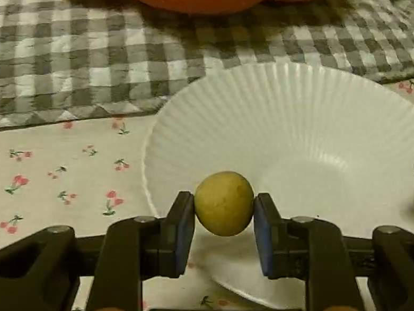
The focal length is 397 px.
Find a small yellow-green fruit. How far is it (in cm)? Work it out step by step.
Position in the image: (224, 203)
Edge pixels: (224, 171), (224, 236)
Size in pixels = 236 - 171 = 65 px
Actual size ≈ 2.5 cm
Depth = focal length · actual size / size in pixels = 397 · 2.5 / 65 = 15.3 cm
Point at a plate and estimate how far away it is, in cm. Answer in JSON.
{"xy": [298, 118], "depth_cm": 29.4}
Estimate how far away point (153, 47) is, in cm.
31.5
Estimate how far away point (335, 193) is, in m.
0.256
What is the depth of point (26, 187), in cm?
24.1
